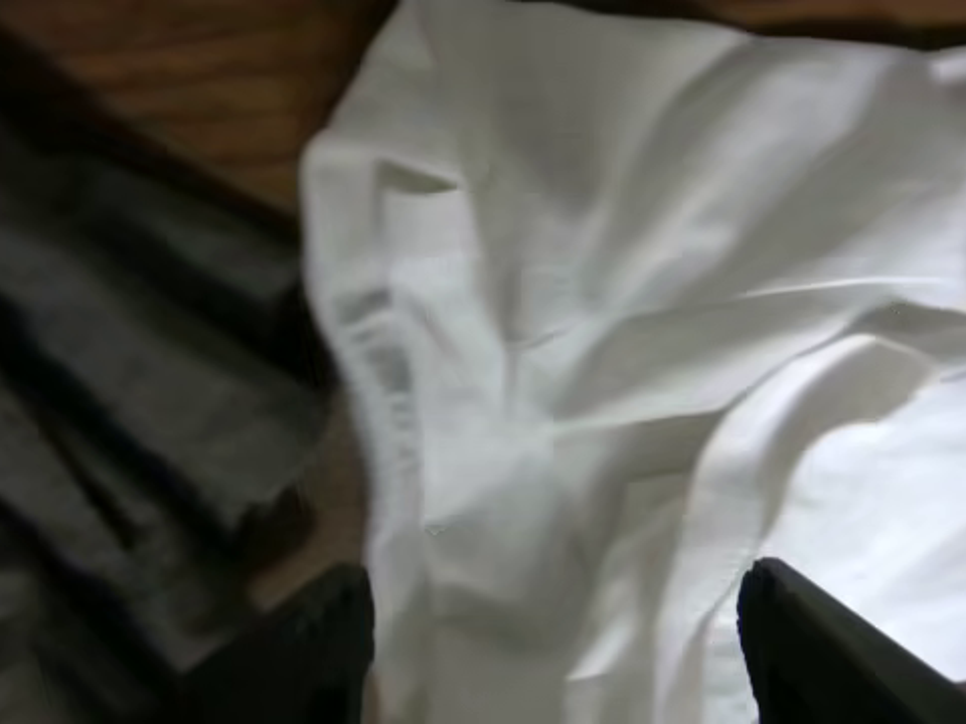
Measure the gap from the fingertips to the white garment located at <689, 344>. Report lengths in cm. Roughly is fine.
The separation between the fingertips and the white garment located at <689, 344> measures 8 cm.
